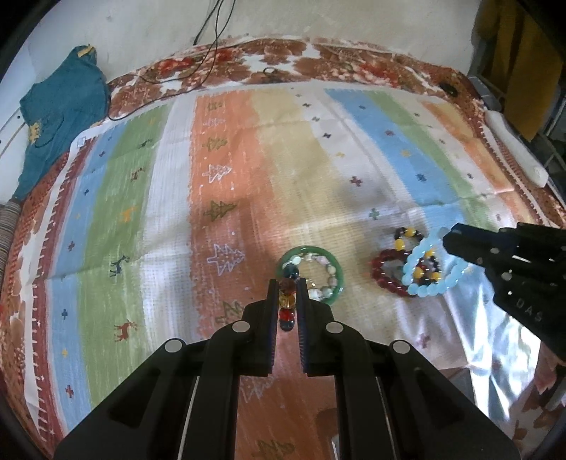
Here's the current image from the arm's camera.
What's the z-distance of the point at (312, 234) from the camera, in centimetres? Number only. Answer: 25.4
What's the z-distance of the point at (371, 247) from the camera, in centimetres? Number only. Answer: 24.9
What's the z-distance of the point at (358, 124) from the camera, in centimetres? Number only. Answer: 38.3
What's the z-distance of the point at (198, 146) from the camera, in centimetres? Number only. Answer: 32.3
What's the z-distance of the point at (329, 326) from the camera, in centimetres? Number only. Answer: 7.4
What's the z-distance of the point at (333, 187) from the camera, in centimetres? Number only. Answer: 29.0
